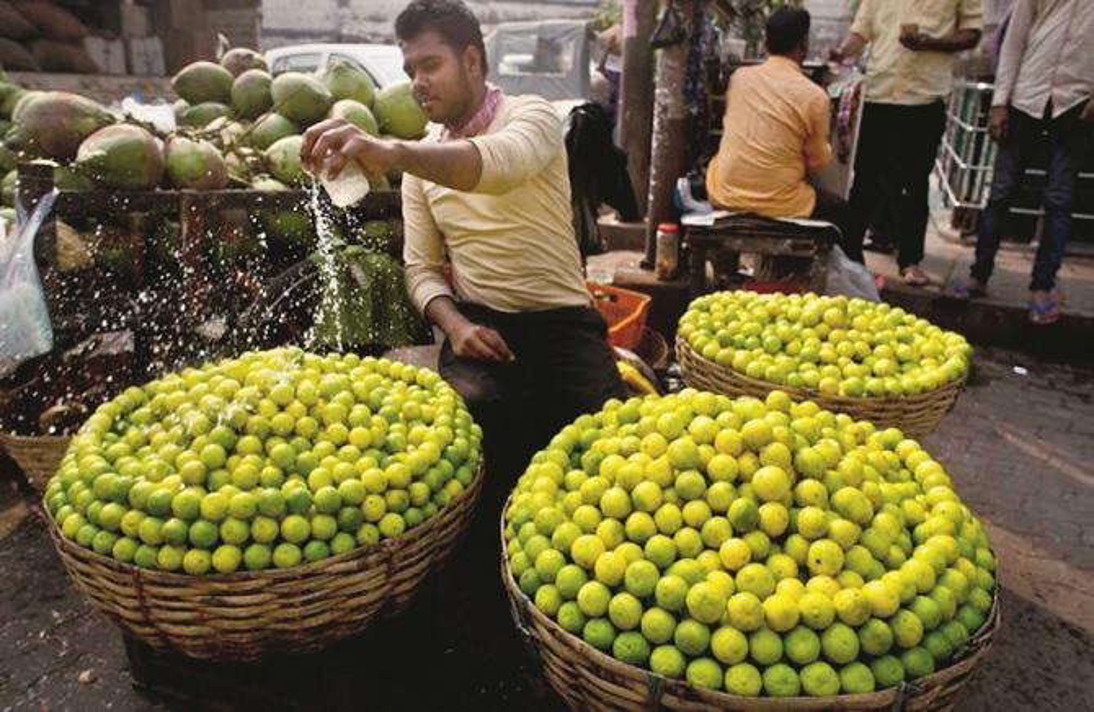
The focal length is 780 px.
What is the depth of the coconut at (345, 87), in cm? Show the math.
Edge pixels: (325, 84), (374, 84)
Real span ≈ 26.3 cm
Span in pixels = 374 - 325 = 49 px
Depth = focal length * real span / span in pixels = 780 * 26.3 / 49 = 418.7 cm
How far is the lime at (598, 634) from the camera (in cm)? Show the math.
Edge pixels: (604, 617), (604, 651)
Real span ≈ 6.9 cm
Span in pixels = 651 - 617 = 34 px
Depth = focal length * real span / span in pixels = 780 * 6.9 / 34 = 158.3 cm
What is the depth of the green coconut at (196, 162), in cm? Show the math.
Edge pixels: (164, 163), (226, 164)
Real span ≈ 26.0 cm
Span in pixels = sqrt((226 - 164)^2 + (164 - 163)^2) = 62 px
Depth = focal length * real span / span in pixels = 780 * 26.0 / 62 = 327.1 cm
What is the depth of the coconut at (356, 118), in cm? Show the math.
Edge pixels: (330, 107), (378, 126)
Real span ≈ 25.1 cm
Span in pixels = sqrt((378 - 330)^2 + (126 - 107)^2) = 52 px
Depth = focal length * real span / span in pixels = 780 * 25.1 / 52 = 376.5 cm
